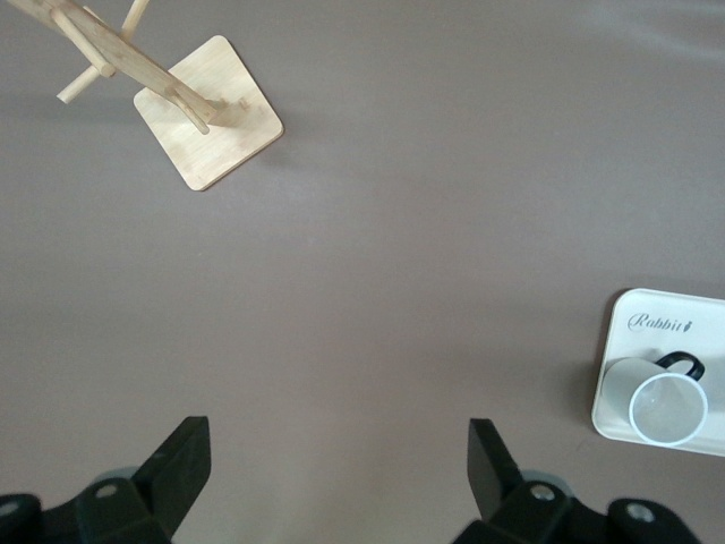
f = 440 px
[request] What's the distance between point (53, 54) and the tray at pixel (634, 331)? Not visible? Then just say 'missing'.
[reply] Around 0.919 m
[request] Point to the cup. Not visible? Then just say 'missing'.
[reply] (666, 406)
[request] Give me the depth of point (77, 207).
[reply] Around 0.643 m
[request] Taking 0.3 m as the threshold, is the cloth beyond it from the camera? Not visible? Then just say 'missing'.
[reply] missing
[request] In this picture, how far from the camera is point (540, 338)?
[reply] Around 0.629 m
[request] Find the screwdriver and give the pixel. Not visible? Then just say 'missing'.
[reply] missing
